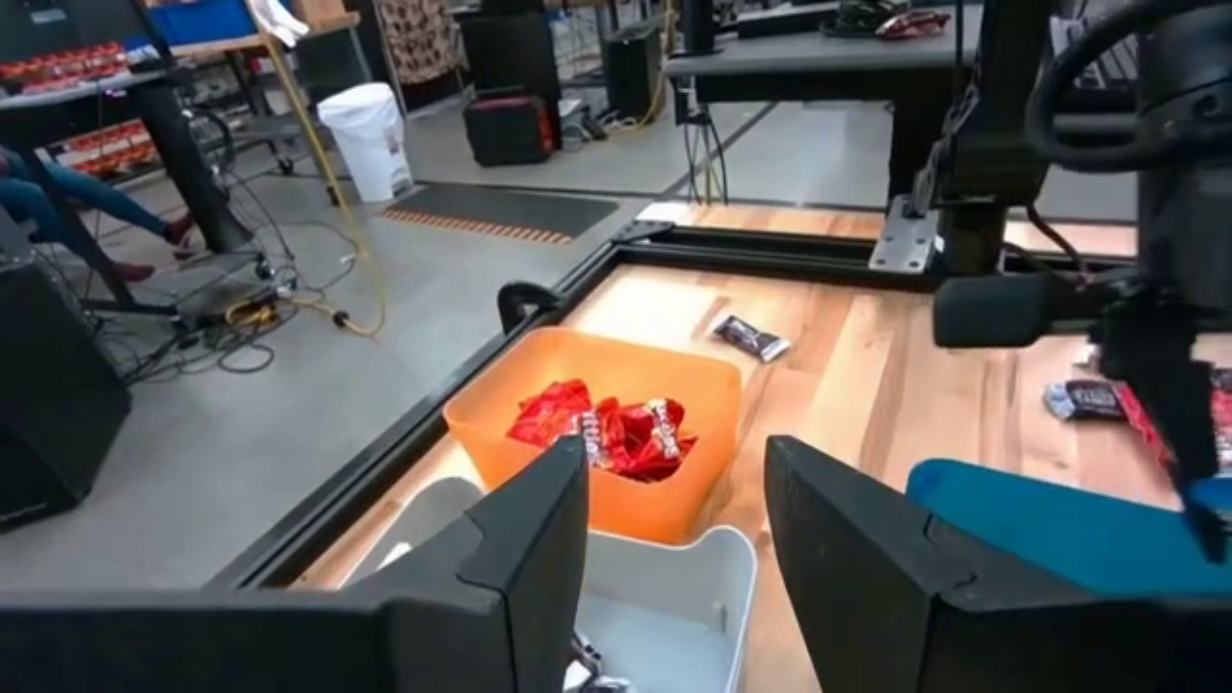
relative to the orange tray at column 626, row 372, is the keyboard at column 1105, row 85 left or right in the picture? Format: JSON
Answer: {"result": "right"}
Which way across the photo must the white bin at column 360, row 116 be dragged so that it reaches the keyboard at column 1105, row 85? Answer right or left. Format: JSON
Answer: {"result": "right"}
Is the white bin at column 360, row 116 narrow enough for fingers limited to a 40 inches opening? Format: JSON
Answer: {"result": true}
